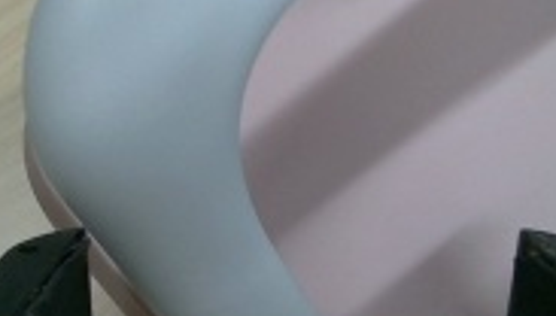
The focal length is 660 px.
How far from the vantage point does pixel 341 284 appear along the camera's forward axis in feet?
0.375

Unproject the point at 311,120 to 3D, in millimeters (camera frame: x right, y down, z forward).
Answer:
(6, -6, 119)

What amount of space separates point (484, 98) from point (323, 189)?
3.1 cm

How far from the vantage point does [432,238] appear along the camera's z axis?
102 millimetres

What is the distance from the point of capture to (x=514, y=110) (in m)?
0.116

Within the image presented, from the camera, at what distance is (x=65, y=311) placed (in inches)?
3.40

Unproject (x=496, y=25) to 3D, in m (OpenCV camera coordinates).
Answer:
(0.038, -0.023, 0.120)

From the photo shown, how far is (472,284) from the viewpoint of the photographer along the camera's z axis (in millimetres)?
100

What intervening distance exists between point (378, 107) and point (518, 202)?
0.030 m

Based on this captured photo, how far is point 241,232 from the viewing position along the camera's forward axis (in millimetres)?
88

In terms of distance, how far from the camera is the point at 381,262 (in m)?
0.110

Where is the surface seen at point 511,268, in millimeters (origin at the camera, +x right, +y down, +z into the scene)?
(36, 17, 102)

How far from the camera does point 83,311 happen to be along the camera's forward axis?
0.094 m

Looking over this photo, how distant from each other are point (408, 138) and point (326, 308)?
3.2 centimetres

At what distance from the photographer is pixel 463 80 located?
0.383 feet

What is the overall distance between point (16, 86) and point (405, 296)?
216 mm
